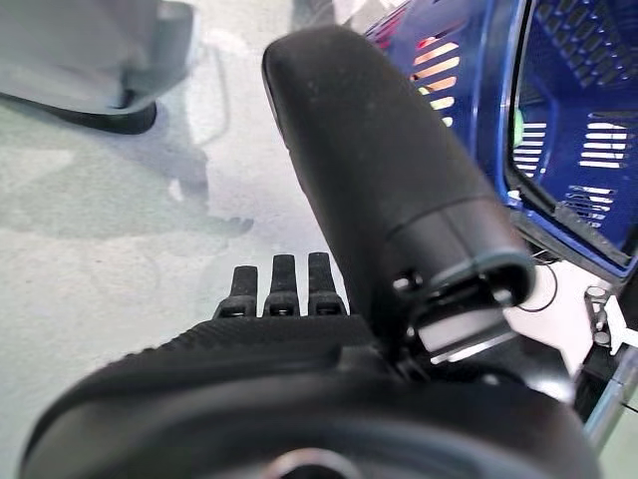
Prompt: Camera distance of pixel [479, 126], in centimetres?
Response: 22.9

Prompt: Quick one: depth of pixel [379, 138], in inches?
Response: 2.4

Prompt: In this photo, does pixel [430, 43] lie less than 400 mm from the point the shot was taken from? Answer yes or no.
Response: yes

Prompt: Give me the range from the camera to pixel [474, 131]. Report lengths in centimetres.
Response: 23.5

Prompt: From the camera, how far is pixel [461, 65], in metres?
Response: 0.244

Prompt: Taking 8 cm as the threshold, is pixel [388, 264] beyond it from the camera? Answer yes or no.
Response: no

